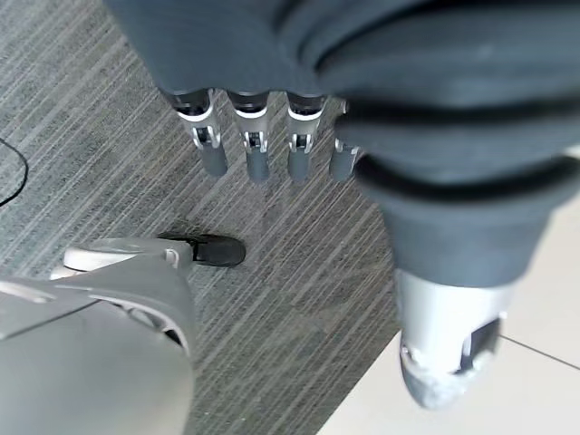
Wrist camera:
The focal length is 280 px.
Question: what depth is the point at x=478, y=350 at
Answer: 7.4 centimetres

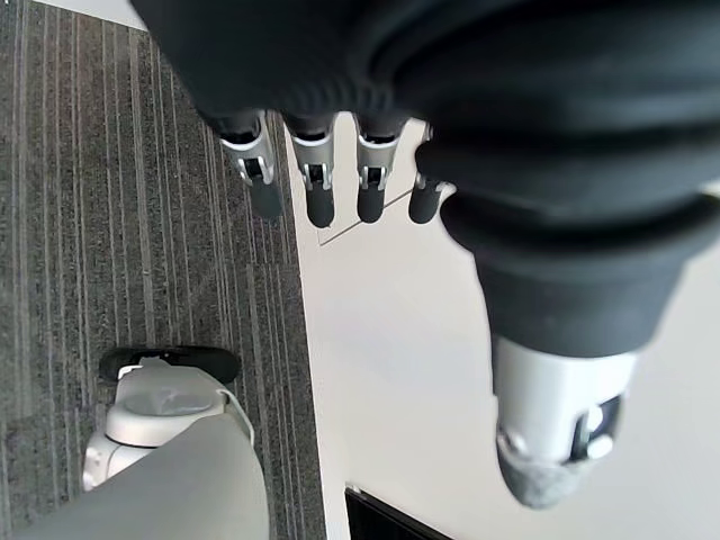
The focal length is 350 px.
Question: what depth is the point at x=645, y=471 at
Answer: 25.0 centimetres

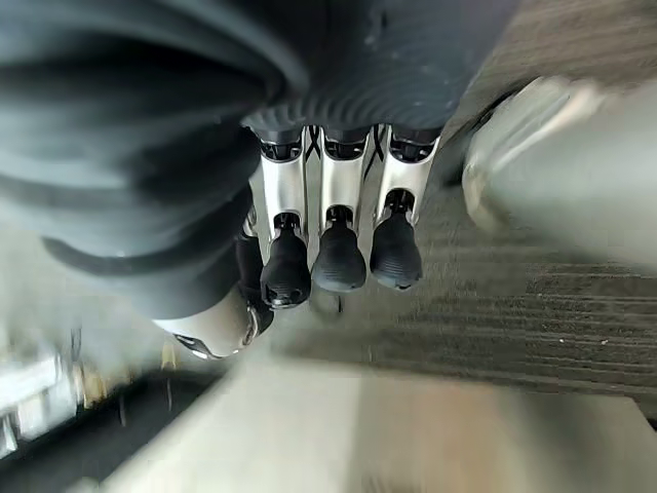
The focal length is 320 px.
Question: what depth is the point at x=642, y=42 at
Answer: 41.7 centimetres

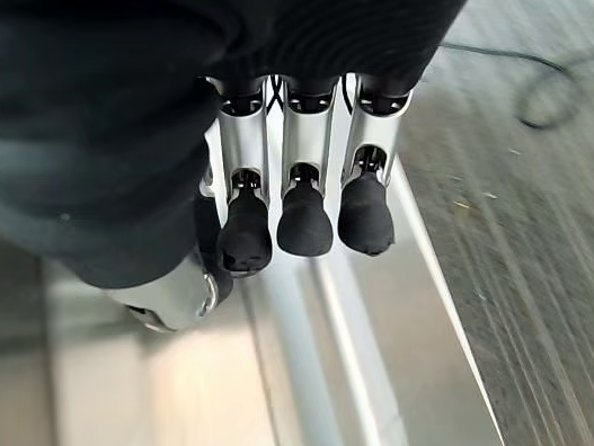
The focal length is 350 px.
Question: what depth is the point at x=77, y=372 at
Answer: 16.5 centimetres

